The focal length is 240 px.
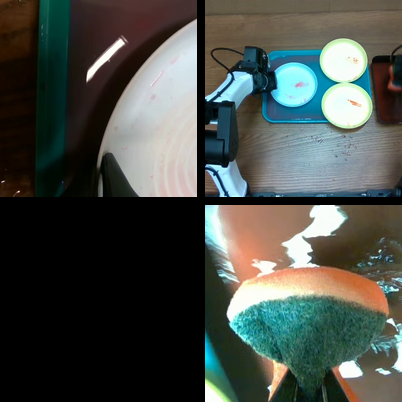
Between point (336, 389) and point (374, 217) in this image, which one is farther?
point (374, 217)

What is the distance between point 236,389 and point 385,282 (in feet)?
0.468

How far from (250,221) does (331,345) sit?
0.333 feet

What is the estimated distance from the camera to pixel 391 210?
127 mm

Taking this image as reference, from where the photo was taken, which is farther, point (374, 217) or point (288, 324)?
point (374, 217)

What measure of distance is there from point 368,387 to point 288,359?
0.390ft

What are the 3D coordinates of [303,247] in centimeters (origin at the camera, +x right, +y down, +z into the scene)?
(0.0, -3.4, 14.4)

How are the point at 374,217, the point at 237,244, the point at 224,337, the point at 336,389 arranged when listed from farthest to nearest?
the point at 224,337 > the point at 237,244 > the point at 374,217 > the point at 336,389

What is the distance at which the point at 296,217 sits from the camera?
13.9 cm

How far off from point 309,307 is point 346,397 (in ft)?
0.090

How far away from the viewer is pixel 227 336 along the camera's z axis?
18.1 centimetres

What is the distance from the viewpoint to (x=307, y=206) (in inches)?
5.31

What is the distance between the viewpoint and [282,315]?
0.250 feet

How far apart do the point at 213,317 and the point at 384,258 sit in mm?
123

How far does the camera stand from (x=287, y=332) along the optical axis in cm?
7.7

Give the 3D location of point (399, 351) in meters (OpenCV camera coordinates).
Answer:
(0.063, 0.032, 0.160)

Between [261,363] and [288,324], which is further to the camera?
[261,363]

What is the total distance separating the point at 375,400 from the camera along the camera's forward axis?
0.587ft

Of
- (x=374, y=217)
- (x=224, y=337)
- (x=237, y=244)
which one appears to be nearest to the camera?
(x=374, y=217)

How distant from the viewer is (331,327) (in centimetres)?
7.6

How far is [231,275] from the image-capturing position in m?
0.161

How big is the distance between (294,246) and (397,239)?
0.194 feet

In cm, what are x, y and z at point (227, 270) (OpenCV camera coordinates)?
(-5.1, -2.2, 16.1)
